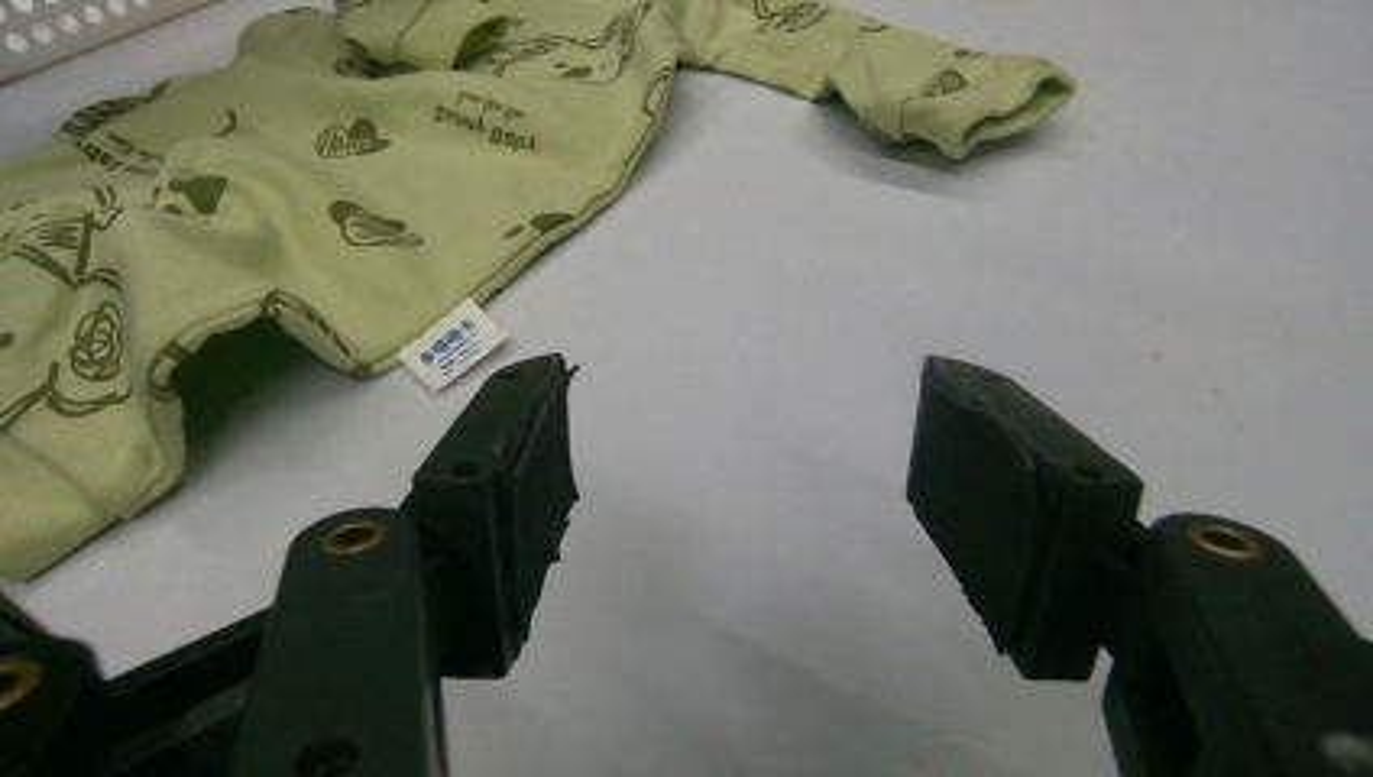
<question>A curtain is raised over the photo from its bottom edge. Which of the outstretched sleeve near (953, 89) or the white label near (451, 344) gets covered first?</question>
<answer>The white label.</answer>
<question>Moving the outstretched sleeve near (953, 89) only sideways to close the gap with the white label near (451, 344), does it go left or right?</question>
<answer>Left.</answer>
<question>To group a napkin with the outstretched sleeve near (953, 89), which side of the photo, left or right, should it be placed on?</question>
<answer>Right.</answer>
